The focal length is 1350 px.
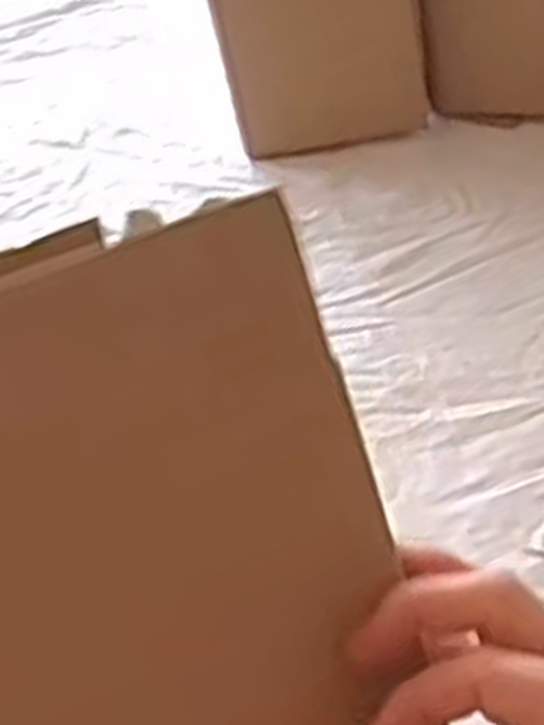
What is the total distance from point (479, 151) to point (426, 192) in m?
0.051

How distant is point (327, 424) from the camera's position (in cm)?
40.5

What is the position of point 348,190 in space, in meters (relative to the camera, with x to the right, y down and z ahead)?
(0.043, -0.097, 0.752)

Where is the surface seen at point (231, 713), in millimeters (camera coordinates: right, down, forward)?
(-12, 104, 403)

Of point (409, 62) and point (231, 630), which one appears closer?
point (231, 630)

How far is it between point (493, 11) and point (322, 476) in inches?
16.76

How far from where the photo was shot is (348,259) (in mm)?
708

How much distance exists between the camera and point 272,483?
0.402 meters

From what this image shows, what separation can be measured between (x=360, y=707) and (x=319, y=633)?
0.026 m

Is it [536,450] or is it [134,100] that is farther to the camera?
[134,100]

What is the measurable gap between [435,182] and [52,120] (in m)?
0.257

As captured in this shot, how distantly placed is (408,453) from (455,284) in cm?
12.4

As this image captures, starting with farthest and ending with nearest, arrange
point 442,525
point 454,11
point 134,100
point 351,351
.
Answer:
point 134,100 → point 454,11 → point 351,351 → point 442,525

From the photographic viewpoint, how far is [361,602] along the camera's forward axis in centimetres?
41.2

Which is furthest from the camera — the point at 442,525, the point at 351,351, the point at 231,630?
the point at 351,351

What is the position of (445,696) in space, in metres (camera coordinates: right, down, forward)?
(0.050, 0.096, 0.388)

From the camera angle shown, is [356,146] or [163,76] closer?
[356,146]

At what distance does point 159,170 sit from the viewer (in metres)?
0.792

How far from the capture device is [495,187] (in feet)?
2.427

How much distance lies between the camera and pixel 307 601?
0.408 meters

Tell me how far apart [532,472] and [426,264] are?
0.159 metres

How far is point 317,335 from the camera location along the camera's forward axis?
1.311 feet

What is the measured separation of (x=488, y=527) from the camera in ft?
1.817
